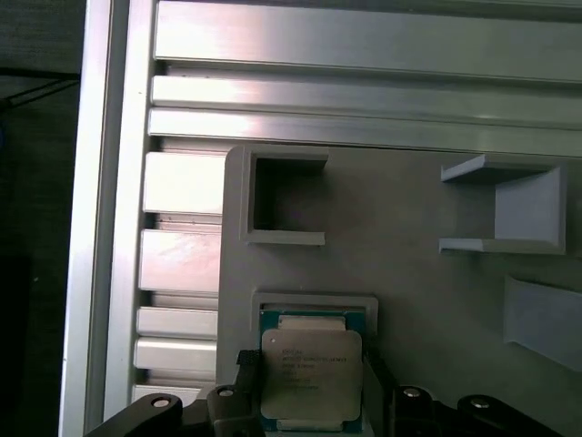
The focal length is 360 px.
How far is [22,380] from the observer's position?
1.021 metres

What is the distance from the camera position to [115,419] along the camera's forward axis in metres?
0.095

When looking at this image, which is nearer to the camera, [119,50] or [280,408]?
[280,408]

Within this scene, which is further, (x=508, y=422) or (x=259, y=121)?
(x=259, y=121)

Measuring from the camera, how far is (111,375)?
0.184 metres

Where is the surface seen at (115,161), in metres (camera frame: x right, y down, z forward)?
(-0.091, -0.032, 0.188)

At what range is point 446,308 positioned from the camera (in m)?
0.177

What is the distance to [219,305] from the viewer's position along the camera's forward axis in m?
0.176

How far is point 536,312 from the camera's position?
158 mm

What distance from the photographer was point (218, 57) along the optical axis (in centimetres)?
18.7

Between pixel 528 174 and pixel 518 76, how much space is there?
69 millimetres

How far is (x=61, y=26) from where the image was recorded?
3.498 feet

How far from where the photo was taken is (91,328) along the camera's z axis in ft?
0.604

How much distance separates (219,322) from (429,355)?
104 mm

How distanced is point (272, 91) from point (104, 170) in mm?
97

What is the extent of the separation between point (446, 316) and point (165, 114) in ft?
0.576

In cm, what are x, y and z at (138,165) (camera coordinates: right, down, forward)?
(-7.8, -2.9, 18.6)

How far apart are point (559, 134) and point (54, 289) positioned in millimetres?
1200

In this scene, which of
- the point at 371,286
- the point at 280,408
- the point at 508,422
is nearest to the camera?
the point at 508,422

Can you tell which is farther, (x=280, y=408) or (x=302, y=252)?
(x=302, y=252)

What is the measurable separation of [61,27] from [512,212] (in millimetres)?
1326

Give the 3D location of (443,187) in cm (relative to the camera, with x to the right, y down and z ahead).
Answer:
(7.6, -1.7, 17.8)

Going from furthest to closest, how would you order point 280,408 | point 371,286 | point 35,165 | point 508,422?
1. point 35,165
2. point 371,286
3. point 280,408
4. point 508,422
